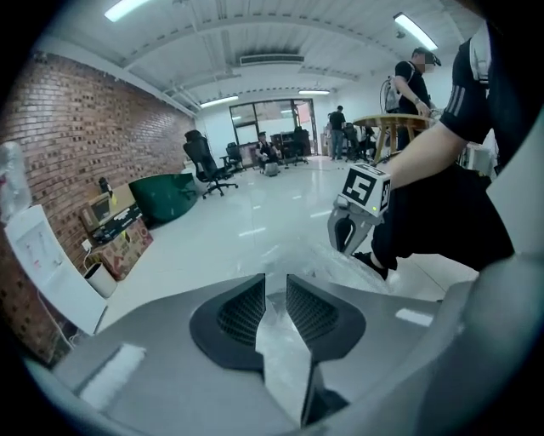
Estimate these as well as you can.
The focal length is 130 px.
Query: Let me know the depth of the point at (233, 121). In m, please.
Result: 3.88 meters.
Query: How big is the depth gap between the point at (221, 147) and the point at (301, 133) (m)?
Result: 0.65 meters.
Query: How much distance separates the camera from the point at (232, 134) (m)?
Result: 4.07 meters.
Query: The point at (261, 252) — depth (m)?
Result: 0.79 meters.
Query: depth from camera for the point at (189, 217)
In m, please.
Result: 1.50 meters.
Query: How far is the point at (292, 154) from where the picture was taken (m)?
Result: 3.95 meters.
